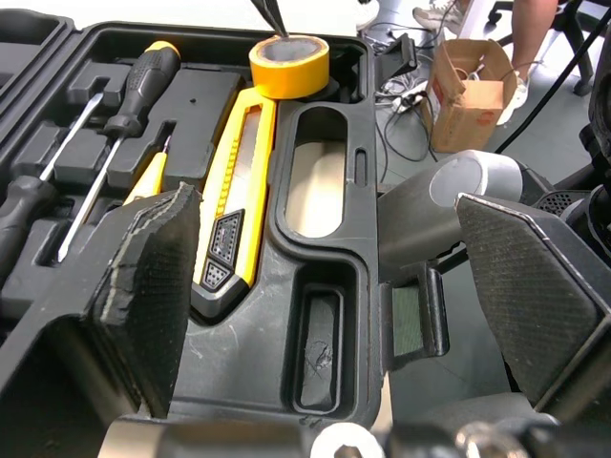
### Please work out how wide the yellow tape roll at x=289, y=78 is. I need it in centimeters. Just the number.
4.5

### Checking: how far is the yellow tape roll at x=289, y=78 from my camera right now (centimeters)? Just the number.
21.1

